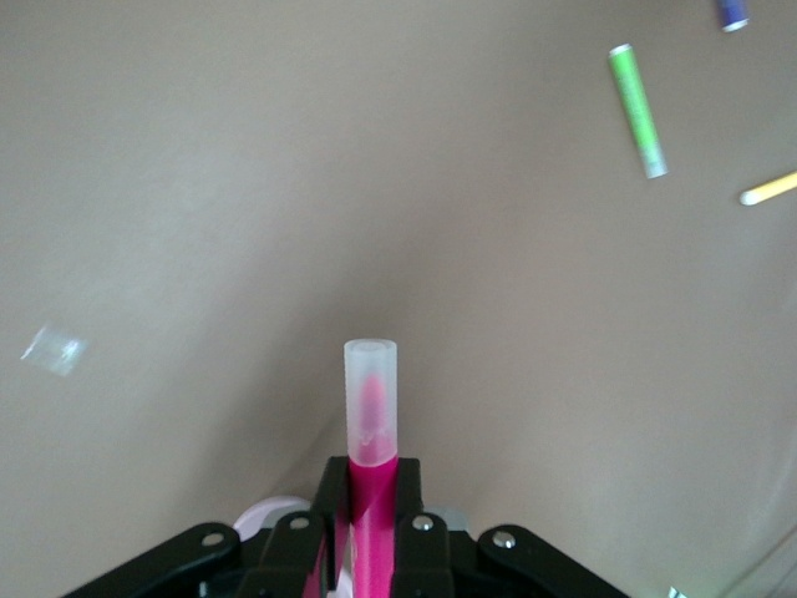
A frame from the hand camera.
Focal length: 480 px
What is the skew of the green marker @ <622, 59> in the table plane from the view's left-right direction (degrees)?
70
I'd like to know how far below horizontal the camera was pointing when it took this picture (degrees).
71
